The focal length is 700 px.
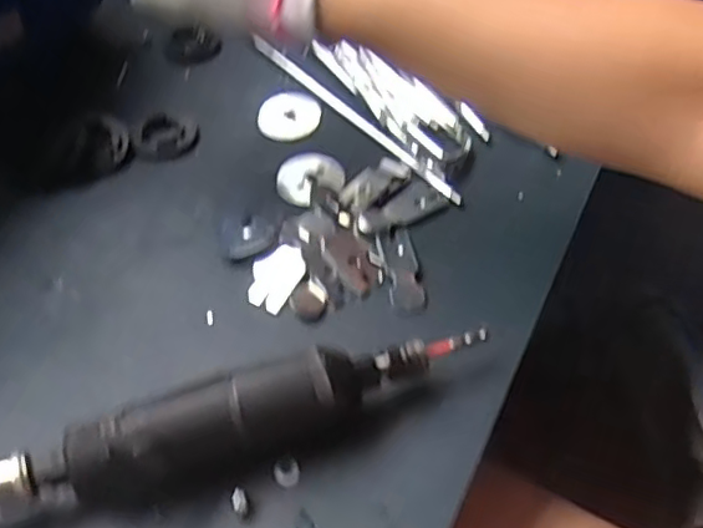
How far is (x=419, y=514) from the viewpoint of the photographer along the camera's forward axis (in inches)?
13.23

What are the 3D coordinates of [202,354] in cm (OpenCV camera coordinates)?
(-8.4, 5.1, 39.4)

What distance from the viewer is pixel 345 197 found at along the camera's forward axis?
1.539ft

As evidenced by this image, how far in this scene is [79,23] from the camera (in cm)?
53.8

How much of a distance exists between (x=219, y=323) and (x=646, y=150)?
0.247 meters

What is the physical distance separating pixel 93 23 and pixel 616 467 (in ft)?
2.094

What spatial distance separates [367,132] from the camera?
513mm

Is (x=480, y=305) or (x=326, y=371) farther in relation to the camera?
(x=480, y=305)

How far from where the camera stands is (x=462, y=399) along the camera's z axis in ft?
1.201

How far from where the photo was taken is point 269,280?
0.422 m

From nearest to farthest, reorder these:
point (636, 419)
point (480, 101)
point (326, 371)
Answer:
point (326, 371) < point (480, 101) < point (636, 419)

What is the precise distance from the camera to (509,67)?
1.181 feet

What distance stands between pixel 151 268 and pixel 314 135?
159 mm

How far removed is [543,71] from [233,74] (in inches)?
10.93

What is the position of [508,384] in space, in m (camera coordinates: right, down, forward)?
(0.083, 0.063, 0.370)

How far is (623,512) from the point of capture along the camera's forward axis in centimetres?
70.1

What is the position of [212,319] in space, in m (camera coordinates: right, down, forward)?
(-0.081, 0.032, 0.408)

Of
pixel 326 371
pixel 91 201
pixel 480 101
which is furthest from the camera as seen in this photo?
pixel 91 201

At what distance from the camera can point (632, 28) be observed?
321 millimetres

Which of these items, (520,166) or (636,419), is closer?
(520,166)

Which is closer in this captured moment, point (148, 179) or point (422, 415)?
point (422, 415)

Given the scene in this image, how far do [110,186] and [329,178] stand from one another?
0.150 m

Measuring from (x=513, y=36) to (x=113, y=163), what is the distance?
28.7 centimetres
